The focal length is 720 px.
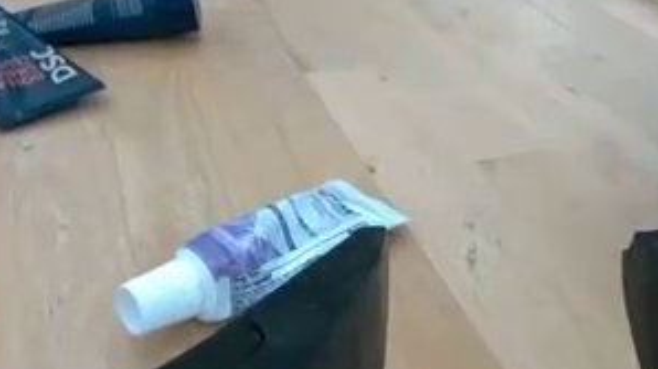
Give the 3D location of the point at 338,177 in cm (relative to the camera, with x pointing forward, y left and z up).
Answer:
(28.9, -0.5, 0.3)

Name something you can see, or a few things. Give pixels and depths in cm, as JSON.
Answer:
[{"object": "white tube", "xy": [255, 255], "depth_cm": 22.7}]

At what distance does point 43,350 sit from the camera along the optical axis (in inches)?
8.40

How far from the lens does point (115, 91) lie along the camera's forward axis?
0.34 metres

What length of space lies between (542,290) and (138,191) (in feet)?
0.49

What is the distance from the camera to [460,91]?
0.36 meters

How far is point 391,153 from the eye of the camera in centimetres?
30.7

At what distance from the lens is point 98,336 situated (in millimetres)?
218

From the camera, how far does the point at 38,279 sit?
0.24m

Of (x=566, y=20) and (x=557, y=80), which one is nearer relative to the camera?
(x=557, y=80)

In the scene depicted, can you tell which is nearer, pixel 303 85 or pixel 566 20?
pixel 303 85

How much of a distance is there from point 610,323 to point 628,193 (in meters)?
0.08

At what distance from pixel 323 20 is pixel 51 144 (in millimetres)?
181

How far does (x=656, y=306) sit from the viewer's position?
0.293 feet

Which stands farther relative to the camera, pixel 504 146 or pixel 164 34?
pixel 164 34

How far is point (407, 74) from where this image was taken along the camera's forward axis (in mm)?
373

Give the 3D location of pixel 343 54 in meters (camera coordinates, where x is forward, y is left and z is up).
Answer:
(0.386, -0.009, 0.070)

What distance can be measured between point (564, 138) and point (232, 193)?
0.15 meters
